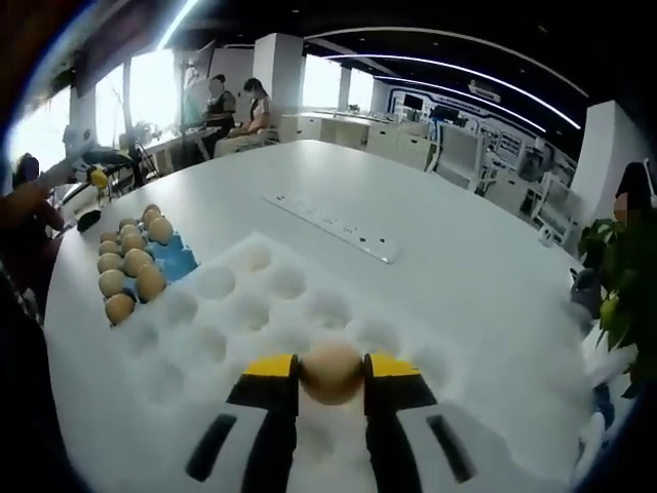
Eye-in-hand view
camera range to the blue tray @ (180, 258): 22.8cm
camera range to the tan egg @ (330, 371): 9.7cm
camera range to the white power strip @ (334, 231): 34.9cm
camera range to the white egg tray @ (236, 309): 17.9cm
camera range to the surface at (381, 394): 6.6cm
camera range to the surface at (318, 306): 19.5cm
